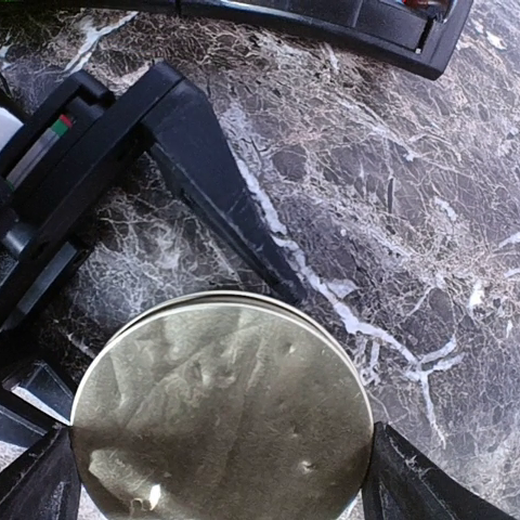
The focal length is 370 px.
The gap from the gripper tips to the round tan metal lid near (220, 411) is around 1.7 cm.
